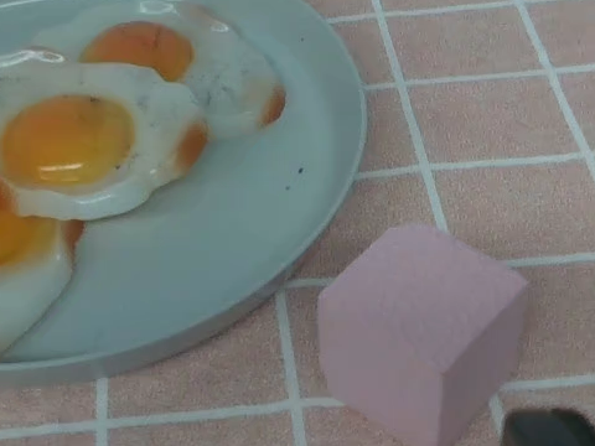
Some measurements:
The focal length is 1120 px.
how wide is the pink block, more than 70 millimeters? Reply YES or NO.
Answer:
NO
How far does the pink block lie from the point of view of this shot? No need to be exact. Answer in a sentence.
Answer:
I'd estimate 246 millimeters.
